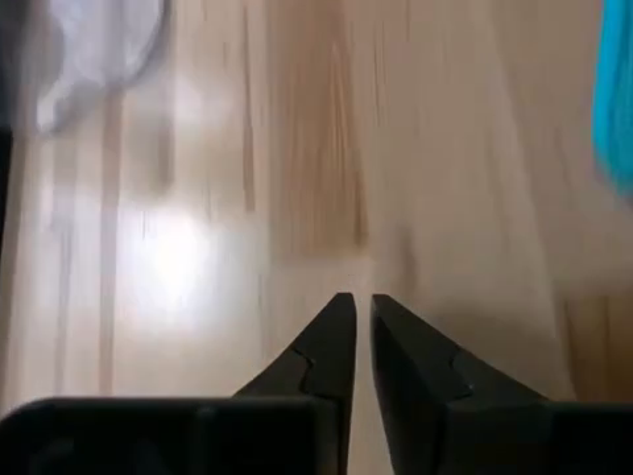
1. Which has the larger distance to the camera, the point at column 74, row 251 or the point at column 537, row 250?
Between the point at column 74, row 251 and the point at column 537, row 250, the more distant from the lens is the point at column 74, row 251.
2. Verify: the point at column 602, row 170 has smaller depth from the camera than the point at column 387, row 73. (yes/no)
yes
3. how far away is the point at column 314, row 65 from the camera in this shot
Looking through the camera, the point at column 314, row 65 is about 14.4 cm away.
